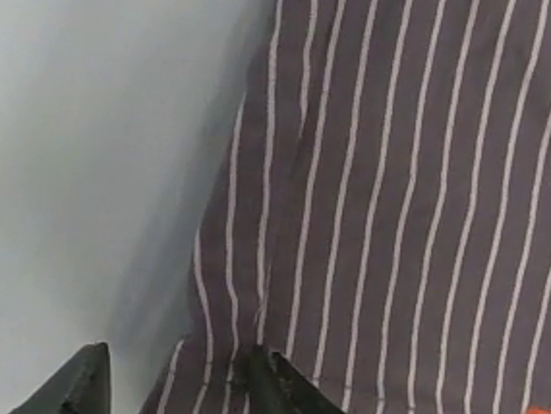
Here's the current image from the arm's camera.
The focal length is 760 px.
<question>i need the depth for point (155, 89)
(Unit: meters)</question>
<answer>0.149 m</answer>
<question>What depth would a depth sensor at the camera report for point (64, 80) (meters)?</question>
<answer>0.148 m</answer>
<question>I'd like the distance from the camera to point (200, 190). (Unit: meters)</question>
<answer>0.152 m</answer>
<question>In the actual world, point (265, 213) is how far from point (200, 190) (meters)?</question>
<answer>0.014 m</answer>
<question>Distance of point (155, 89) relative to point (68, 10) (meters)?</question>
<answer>0.023 m</answer>
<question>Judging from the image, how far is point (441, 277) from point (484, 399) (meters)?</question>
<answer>0.028 m</answer>
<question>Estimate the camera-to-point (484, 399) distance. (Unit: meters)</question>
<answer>0.158 m</answer>
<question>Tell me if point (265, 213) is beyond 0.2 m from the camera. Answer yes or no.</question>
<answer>no</answer>
